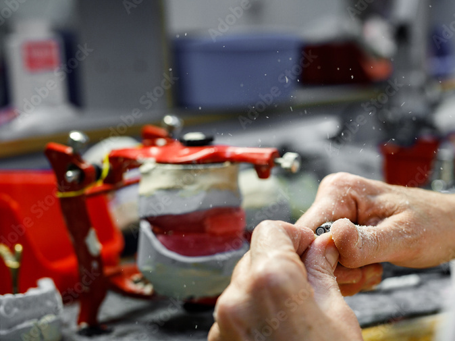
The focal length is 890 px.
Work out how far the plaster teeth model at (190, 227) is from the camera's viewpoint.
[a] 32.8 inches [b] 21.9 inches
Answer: b
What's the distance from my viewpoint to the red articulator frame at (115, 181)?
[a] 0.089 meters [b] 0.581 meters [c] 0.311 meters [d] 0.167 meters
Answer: b
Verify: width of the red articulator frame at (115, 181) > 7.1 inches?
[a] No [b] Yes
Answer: a
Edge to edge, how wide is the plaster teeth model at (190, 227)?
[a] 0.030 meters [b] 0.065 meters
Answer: b
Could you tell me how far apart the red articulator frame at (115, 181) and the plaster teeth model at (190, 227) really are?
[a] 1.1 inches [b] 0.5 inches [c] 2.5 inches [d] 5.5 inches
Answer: c
